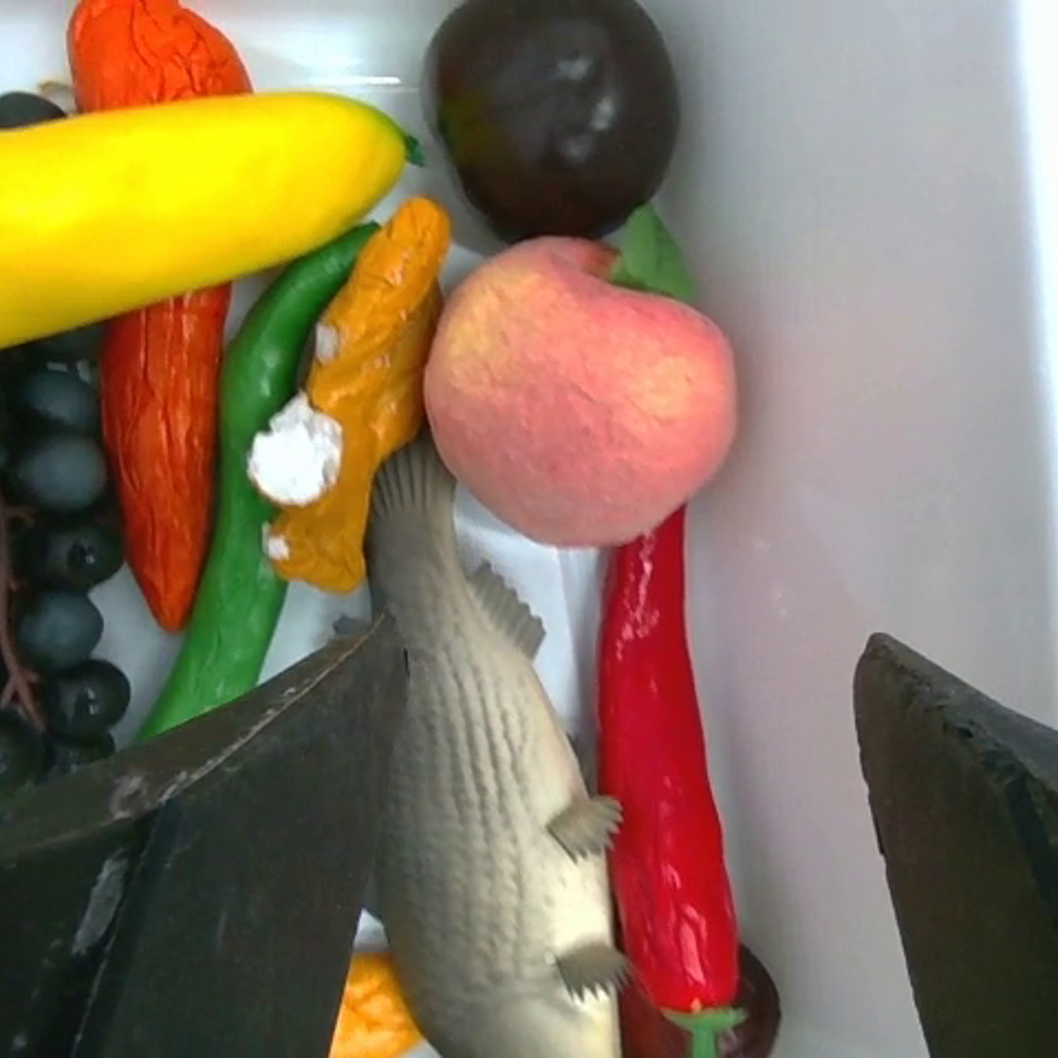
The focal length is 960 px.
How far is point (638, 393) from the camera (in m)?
0.198
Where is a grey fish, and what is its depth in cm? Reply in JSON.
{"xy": [481, 860], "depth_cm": 23.6}
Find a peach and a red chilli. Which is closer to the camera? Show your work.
Peach: pixel (574, 386), depth: about 19.6 cm
Red chilli: pixel (657, 750), depth: about 25.5 cm
Comparison: 19.6 < 25.5
Answer: peach
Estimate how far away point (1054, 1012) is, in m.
0.078
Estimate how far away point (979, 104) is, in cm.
14.8
